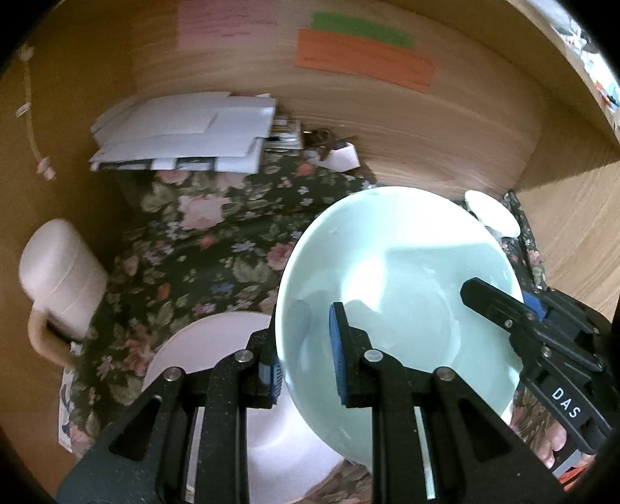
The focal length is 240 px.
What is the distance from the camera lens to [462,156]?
36.5 centimetres

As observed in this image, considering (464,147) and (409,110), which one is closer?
(409,110)

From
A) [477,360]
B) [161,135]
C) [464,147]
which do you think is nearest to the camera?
[477,360]

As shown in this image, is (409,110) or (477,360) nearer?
(477,360)

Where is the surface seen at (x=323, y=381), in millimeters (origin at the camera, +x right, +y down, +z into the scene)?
(7, 68, 110)

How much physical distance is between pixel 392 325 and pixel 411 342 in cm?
1.7

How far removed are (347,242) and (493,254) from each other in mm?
96

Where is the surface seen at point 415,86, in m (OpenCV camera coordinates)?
(0.163, -0.251, 0.275)

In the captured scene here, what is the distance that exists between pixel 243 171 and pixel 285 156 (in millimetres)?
60

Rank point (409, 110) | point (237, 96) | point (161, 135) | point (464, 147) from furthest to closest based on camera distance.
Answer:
point (464, 147) → point (409, 110) → point (237, 96) → point (161, 135)

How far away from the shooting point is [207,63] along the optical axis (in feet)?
0.78

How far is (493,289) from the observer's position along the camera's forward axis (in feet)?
0.34

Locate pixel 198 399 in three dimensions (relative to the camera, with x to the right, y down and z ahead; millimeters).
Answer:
(-38, 51, 62)

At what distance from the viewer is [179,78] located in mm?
247

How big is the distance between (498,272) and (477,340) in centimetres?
4.6

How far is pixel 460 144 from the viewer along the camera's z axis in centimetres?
34.7

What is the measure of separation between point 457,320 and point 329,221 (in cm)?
11.2

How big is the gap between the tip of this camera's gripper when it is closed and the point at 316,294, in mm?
11

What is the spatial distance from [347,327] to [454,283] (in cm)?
9.4

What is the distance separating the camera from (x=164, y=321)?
21.7 cm

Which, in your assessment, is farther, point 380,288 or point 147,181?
point 147,181

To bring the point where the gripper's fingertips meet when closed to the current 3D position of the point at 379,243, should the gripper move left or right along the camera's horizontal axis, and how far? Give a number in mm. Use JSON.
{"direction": "right", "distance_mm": 43}

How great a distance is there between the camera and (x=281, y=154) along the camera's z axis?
9.72 inches

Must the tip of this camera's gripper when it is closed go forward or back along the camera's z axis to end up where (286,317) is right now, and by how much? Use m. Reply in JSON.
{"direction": "back", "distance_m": 0.041}

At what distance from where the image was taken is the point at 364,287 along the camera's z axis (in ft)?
0.46

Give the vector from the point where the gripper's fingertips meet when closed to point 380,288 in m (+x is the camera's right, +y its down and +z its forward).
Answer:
(0.044, -0.011, 0.010)

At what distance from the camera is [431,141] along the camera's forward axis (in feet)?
1.15
